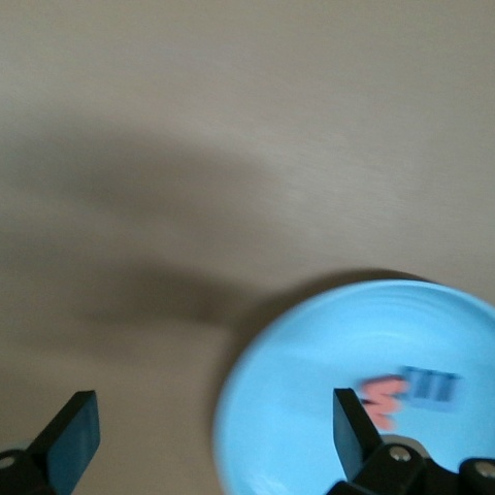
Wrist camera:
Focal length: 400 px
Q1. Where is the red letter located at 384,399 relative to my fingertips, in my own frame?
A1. right: 101 millimeters; down: 45 millimeters; forward: 82 millimeters

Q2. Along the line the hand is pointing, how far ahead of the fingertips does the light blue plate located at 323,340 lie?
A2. 80 millimeters

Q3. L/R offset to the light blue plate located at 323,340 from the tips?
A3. right: 61 millimeters

